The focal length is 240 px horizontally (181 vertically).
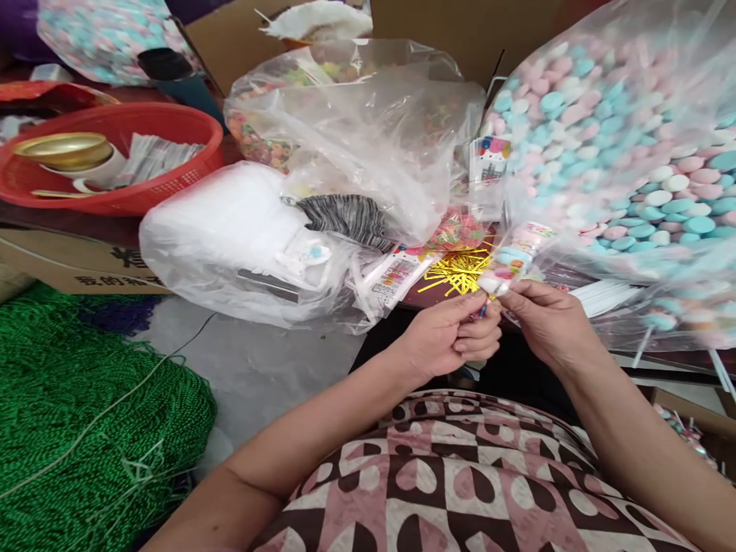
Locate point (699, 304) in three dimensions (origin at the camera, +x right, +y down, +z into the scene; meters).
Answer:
(0.398, 0.046, 0.233)

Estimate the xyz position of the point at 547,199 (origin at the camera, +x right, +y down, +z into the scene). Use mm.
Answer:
(259, -145, 312)

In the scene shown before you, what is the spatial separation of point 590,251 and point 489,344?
24.1cm

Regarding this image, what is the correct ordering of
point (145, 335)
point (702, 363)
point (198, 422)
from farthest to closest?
point (145, 335) → point (198, 422) → point (702, 363)

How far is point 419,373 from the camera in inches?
8.62

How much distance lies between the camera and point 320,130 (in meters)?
0.31

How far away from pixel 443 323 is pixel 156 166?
531 millimetres

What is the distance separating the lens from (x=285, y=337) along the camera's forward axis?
0.93 metres

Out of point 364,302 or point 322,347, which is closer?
point 364,302

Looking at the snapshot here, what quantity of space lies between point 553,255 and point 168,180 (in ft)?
1.73

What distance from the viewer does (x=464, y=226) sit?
318 millimetres

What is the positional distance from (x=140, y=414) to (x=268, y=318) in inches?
35.47

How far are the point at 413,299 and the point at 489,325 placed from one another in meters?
0.13

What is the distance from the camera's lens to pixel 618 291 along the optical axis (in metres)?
0.28

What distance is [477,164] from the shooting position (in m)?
0.33

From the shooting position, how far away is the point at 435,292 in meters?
0.32

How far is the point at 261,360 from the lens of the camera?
36.50 inches

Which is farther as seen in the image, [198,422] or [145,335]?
[145,335]

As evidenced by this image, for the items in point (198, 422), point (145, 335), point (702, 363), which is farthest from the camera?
point (145, 335)

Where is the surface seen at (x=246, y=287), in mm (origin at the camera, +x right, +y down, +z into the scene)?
(-161, 22, 353)

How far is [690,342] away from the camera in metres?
0.21

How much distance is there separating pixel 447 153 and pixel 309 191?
200 mm
